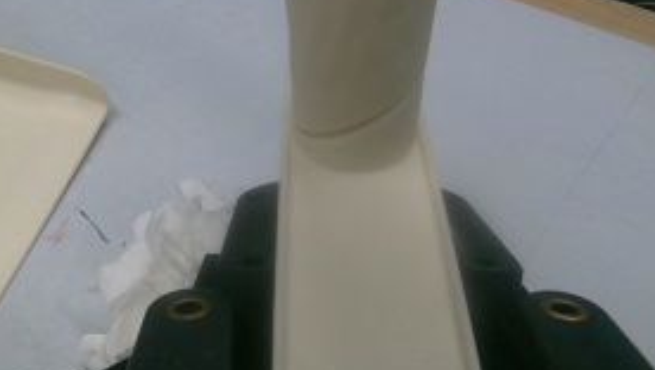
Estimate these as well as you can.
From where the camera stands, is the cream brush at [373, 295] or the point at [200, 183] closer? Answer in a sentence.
Depth-wise, of the cream brush at [373, 295] and the point at [200, 183], the nearer is the cream brush at [373, 295].
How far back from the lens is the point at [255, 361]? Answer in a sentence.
The point at [255, 361] lies at roughly 7 centimeters from the camera.
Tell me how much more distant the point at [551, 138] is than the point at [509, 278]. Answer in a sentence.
Seen from the camera, the point at [551, 138] lies further off than the point at [509, 278] by about 16 centimeters.
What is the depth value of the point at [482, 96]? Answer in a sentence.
The point at [482, 96] appears at a camera distance of 26 centimeters.
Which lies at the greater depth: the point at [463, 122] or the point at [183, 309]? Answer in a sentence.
Depth comparison of the point at [463, 122] and the point at [183, 309]: the farther is the point at [463, 122].
